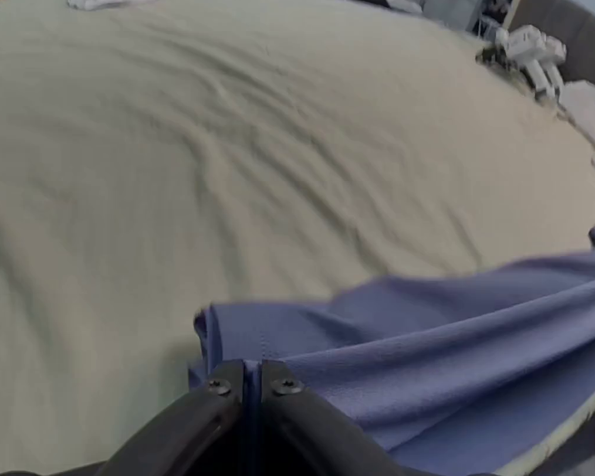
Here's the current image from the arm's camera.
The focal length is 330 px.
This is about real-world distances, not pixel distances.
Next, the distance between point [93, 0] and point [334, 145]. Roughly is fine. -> 0.63 meters.
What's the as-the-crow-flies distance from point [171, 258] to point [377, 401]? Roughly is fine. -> 0.15 meters.
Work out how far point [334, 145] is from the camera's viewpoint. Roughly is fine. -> 0.32 meters.
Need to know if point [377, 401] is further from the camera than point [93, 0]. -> No.
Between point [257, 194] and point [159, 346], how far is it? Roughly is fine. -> 0.13 meters.
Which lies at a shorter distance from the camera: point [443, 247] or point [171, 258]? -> Point [171, 258].
